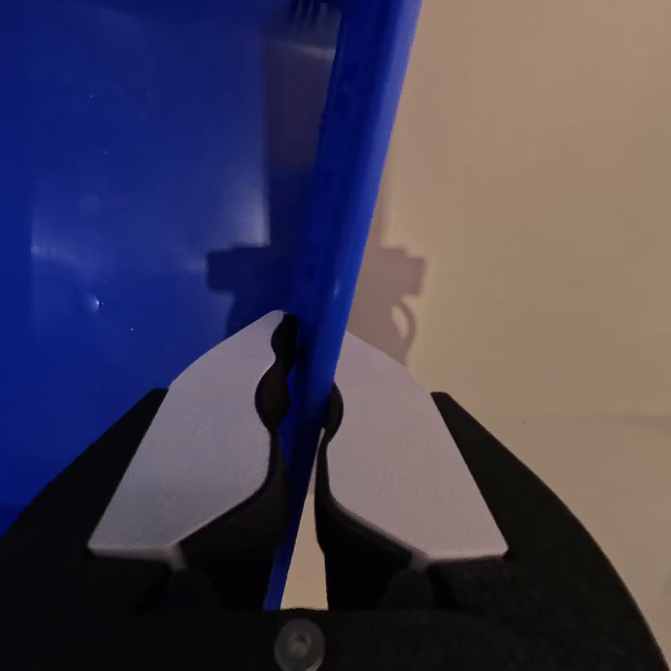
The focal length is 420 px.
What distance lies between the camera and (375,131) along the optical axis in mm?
82

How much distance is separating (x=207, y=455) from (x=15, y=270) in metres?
0.17

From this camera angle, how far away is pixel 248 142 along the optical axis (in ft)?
0.55

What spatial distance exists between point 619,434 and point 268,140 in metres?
0.22

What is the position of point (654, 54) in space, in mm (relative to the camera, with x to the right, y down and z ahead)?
(116, -104, 172)

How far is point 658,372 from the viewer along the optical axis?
21.1 centimetres

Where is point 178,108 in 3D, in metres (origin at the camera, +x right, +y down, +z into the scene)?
(-0.063, -0.088, 0.163)

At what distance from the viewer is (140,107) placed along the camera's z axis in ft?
0.53

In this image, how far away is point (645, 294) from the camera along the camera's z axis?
200mm

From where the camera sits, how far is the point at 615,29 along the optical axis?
0.553ft

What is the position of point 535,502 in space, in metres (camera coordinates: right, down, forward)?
(0.033, 0.028, 0.073)

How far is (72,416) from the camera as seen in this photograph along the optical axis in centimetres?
20.2

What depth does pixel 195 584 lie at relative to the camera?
54 mm

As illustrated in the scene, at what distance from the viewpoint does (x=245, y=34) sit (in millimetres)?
157
